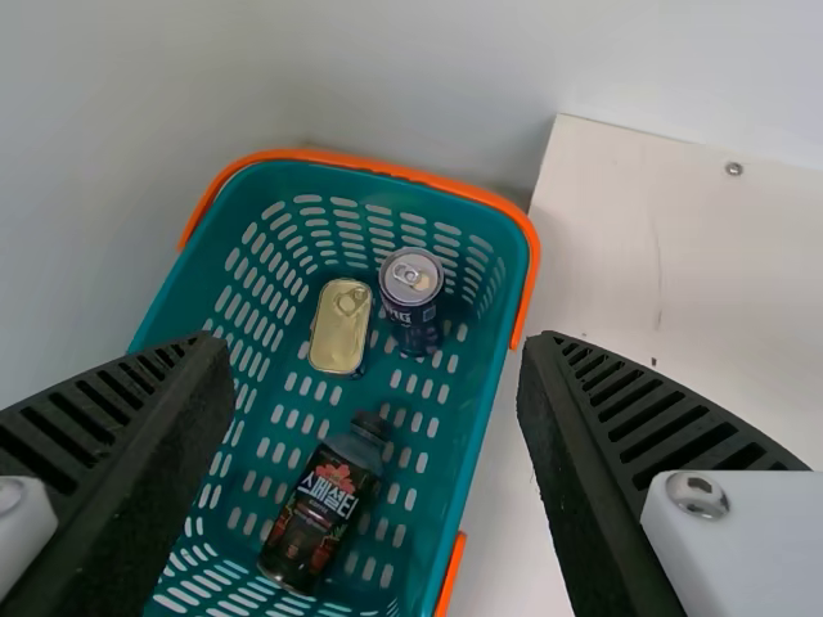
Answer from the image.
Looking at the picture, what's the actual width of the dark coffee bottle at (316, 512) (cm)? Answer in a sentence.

The span of the dark coffee bottle at (316, 512) from edge to edge is 6 centimetres.

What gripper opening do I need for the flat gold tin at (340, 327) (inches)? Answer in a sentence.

To fit around the flat gold tin at (340, 327), the fingers should spread 2 inches.

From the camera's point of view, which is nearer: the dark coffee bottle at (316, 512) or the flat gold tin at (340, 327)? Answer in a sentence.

Of the dark coffee bottle at (316, 512) and the flat gold tin at (340, 327), the one in front from the camera's view is the dark coffee bottle.

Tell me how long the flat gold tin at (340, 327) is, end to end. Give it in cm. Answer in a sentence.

The longest visible dimension of the flat gold tin at (340, 327) is 10 centimetres.

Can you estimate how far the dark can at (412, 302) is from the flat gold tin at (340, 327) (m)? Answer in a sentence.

The 3D distance between the flat gold tin at (340, 327) and the dark can at (412, 302) comes to 0.13 metres.

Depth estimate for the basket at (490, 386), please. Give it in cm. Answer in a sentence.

In camera coordinates, the basket at (490, 386) has a depth of 33 centimetres.

